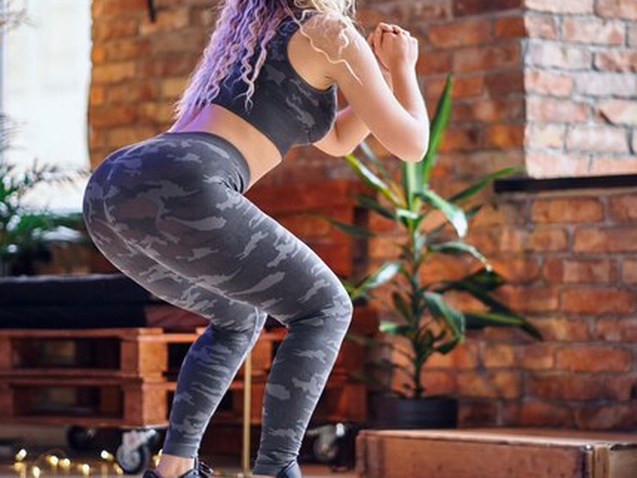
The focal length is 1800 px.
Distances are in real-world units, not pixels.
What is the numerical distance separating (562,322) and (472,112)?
0.68m

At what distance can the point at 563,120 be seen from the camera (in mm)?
5258

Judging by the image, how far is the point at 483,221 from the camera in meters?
5.27

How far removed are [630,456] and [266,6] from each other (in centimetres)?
162

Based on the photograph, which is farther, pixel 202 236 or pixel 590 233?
pixel 590 233

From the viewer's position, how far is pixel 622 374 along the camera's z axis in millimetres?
5008

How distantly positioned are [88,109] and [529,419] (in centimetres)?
222

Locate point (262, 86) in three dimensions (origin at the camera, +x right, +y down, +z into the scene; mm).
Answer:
(-108, -292, 3445)

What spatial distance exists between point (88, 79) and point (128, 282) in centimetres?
195

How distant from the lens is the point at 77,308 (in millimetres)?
5406

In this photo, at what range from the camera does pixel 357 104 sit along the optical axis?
11.2 feet

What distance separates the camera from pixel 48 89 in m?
7.41

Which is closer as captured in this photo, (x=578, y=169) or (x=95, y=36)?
(x=578, y=169)

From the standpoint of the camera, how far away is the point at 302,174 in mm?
5815

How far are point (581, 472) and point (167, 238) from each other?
1.47 metres

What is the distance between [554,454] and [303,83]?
1407mm

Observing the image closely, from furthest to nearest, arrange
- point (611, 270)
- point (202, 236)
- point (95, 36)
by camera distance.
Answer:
point (95, 36) → point (611, 270) → point (202, 236)

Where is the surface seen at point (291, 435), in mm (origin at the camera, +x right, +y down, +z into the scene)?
(-52, 382, 3503)

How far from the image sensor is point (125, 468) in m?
5.09

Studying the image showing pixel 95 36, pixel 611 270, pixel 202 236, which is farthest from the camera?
pixel 95 36

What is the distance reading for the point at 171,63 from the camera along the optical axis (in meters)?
6.21

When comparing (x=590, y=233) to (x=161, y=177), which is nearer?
(x=161, y=177)

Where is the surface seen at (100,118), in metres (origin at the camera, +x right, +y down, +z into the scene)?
(-0.79, -0.44, 6.47)
